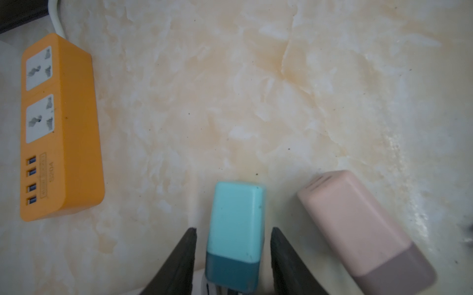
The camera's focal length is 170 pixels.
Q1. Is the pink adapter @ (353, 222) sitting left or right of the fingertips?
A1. right

